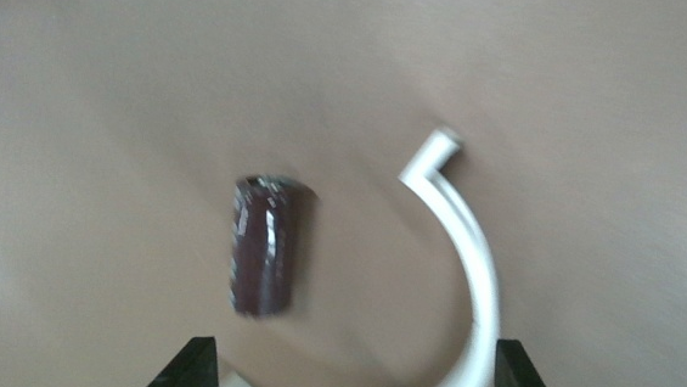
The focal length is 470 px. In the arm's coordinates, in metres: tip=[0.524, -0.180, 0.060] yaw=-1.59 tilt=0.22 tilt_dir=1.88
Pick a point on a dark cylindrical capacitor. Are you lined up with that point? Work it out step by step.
Dark cylindrical capacitor: at (266, 245)
Spot straight below the gripper: (392, 294)
Gap right in the picture ≈ -0.052 m
Gap up in the picture ≈ 0.029 m
Picture right, in the arm's axes = (cos(yaw), sin(yaw)) = (cos(-1.59), sin(-1.59)) = (-0.019, -1.000)
Picture up, in the arm's axes = (-sin(yaw), cos(yaw)) = (1.000, -0.019)
Move = gap right * picture right + gap up * picture up = -0.052 * (-0.019, -1.000) + 0.029 * (1.000, -0.019) = (0.030, 0.051) m
Goal = tip + move = (0.524, -0.180) + (0.030, 0.051) = (0.554, -0.129) m
Distance to move = sqrt(0.030^2 + 0.051^2) = 0.059 m
Lined up (within 0.02 m)? 0.059 >= 0.02, so no
